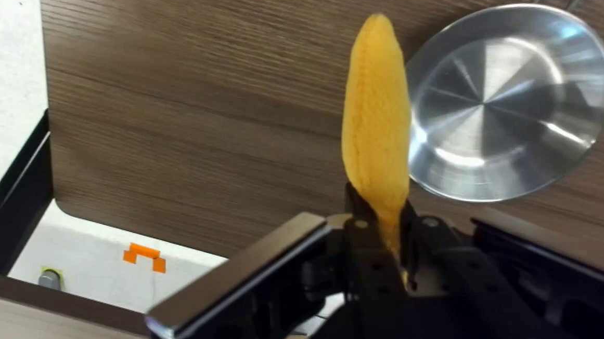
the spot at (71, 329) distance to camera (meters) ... 0.25
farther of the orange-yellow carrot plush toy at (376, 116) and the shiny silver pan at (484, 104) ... shiny silver pan
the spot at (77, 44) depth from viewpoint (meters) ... 0.30
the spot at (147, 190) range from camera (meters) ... 0.36
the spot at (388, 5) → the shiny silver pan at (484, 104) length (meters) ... 0.10
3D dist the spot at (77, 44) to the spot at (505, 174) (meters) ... 0.34
